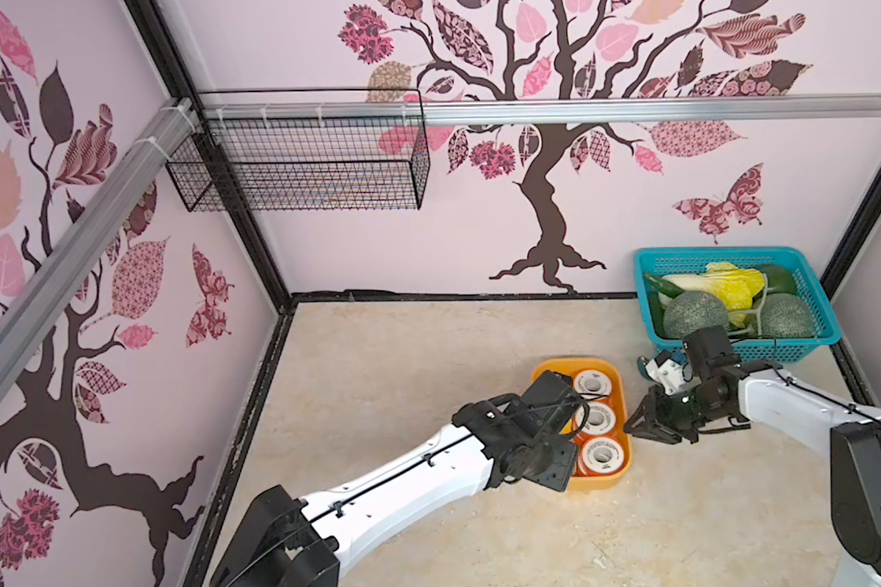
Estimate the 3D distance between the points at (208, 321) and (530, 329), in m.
0.60
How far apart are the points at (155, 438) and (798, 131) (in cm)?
111.0
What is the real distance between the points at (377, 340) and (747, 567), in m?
0.79
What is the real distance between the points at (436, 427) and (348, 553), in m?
0.57
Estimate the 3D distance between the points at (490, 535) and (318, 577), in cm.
50.8
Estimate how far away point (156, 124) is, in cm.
84.5
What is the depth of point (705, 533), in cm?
91.1
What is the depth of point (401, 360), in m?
1.14
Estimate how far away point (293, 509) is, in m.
0.46
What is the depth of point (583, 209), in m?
1.13
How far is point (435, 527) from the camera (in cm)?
91.4
